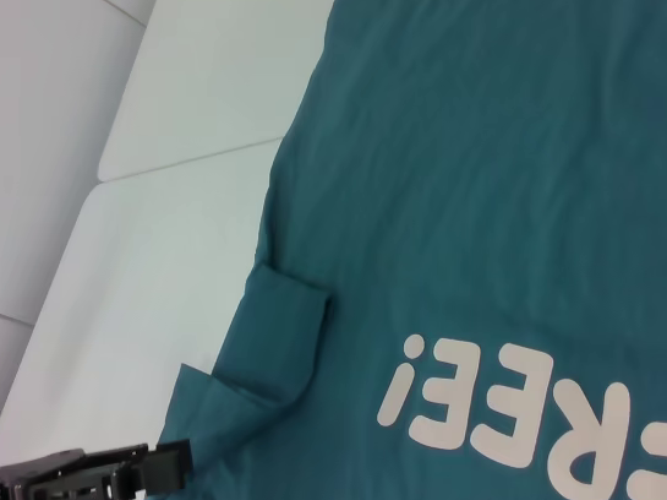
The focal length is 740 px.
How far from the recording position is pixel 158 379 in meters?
0.577

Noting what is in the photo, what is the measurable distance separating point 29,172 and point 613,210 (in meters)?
0.690

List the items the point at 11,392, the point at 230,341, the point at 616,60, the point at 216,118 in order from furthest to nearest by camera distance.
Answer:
the point at 11,392, the point at 216,118, the point at 230,341, the point at 616,60

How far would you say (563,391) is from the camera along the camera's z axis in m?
0.328

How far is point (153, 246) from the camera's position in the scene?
0.671 metres

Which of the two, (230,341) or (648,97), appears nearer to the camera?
(648,97)

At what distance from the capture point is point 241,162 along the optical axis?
61.5 centimetres

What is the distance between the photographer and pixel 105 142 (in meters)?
0.899

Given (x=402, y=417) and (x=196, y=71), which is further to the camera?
(x=196, y=71)

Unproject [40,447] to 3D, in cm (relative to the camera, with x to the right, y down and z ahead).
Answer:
(-26.2, 17.7, 67.6)

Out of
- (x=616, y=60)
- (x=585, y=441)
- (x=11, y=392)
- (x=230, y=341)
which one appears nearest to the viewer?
(x=585, y=441)

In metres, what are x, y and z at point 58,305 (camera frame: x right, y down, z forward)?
(-0.284, 0.057, 0.775)

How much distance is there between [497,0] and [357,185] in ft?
0.472

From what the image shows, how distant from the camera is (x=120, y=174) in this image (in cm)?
79.2

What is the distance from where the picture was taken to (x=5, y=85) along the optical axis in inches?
32.49

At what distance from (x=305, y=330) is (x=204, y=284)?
145 millimetres

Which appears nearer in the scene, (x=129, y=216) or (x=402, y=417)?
(x=402, y=417)

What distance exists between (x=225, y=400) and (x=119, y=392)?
16.6cm

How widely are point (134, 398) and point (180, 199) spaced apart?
18.2cm

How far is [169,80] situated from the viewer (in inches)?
31.42

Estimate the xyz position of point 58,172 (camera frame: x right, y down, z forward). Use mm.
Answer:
(-318, -90, 864)

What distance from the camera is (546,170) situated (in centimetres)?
38.1

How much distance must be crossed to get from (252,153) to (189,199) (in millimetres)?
87
